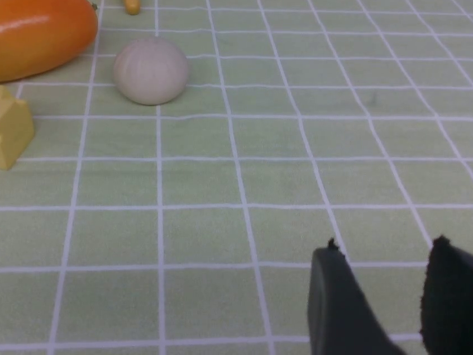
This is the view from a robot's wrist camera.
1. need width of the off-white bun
5.1 centimeters.
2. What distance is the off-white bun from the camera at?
32.5 centimeters.
